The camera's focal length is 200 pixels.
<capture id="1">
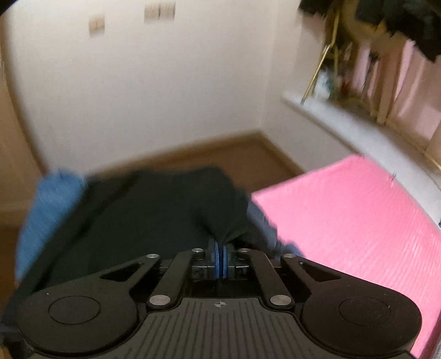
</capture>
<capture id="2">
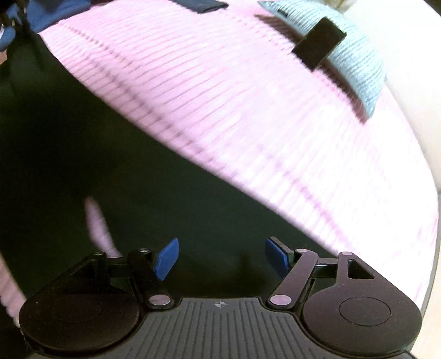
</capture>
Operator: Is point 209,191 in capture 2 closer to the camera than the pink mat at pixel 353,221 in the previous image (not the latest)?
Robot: yes
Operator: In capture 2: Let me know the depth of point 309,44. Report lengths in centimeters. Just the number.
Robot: 35.6
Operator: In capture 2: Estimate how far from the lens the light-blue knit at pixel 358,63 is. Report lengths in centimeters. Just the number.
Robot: 36.7
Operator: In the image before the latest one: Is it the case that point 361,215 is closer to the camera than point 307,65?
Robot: yes
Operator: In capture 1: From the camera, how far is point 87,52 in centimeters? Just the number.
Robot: 80.2
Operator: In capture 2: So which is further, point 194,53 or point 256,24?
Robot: point 256,24
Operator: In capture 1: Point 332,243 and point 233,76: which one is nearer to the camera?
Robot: point 332,243
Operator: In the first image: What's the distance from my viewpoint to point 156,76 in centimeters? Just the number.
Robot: 111.0
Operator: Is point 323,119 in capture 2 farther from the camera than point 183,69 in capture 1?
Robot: no
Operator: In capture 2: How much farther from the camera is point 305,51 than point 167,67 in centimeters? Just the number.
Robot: 6.6
